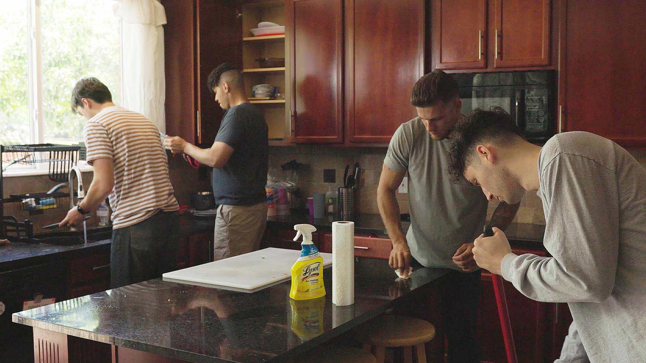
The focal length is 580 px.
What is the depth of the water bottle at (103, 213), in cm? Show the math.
Endpoints: (104, 201), (107, 226)
Physical span ≈ 15.0 cm
Span in the image = √((107 - 104)² + (226 - 201)²) = 25 px
Distance from the camera = focal length · physical span / span in the image = 580 · 15.0 / 25 = 348.0 cm
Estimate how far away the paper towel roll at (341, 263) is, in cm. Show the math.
Endpoints: (342, 221), (342, 306)
Physical span ≈ 25.1 cm
Span in the image = 306 - 221 = 85 px
Distance from the camera = focal length · physical span / span in the image = 580 · 25.1 / 85 = 171.3 cm
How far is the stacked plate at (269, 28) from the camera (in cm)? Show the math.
Endpoints: (250, 30), (285, 27)
Physical span ≈ 25.5 cm
Span in the image = √((285 - 250)² + (30 - 27)²) = 35 px
Distance from the camera = focal length · physical span / span in the image = 580 · 25.5 / 35 = 422.6 cm
